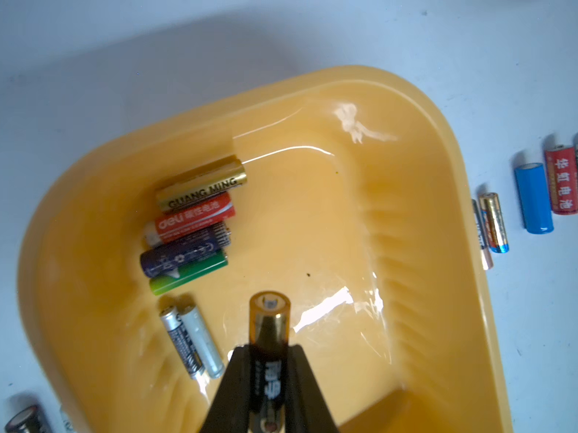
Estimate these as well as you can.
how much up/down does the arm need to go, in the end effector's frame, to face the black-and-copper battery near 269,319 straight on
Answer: 1.0 inches up
